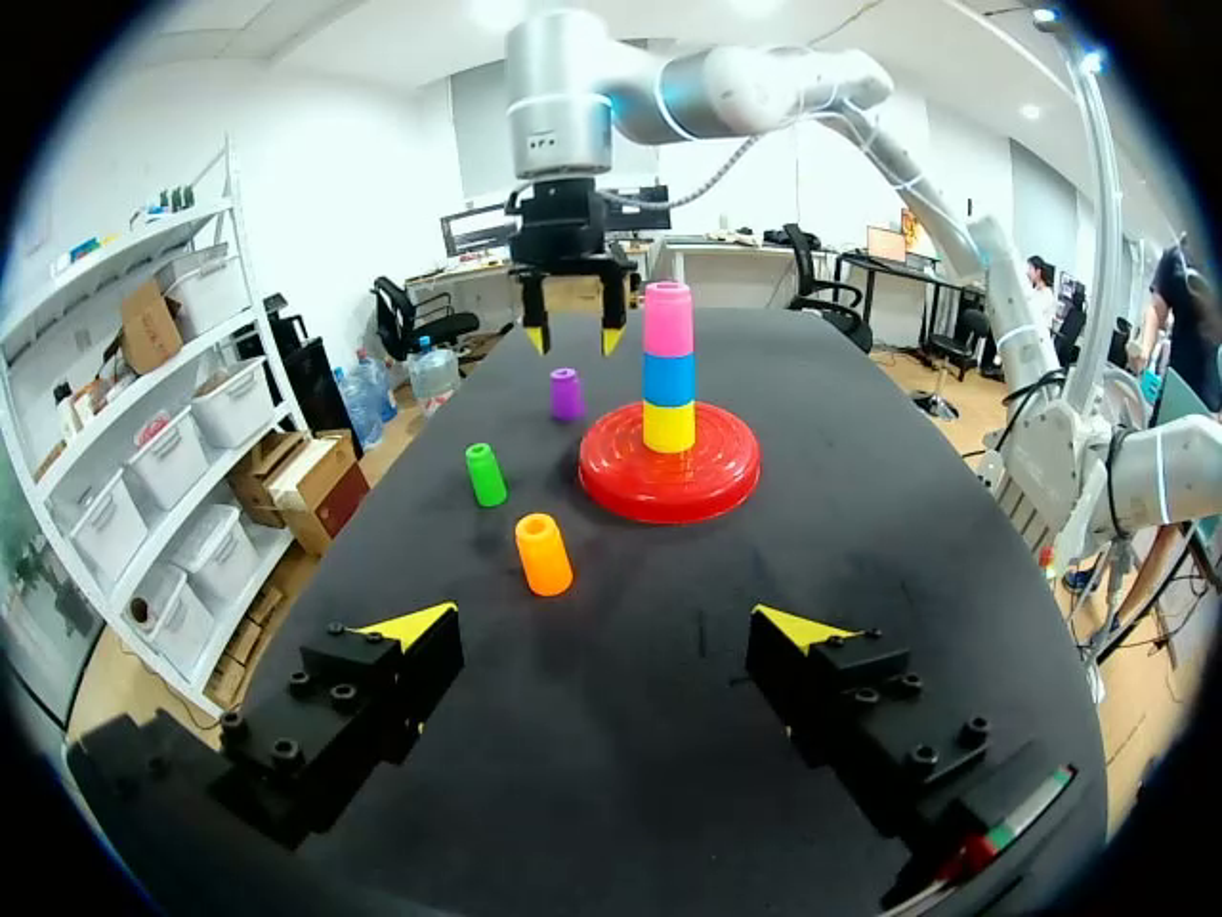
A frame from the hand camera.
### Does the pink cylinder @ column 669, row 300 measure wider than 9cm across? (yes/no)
No

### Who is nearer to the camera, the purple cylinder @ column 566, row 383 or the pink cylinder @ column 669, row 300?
The pink cylinder

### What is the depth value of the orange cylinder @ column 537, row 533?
26.7cm

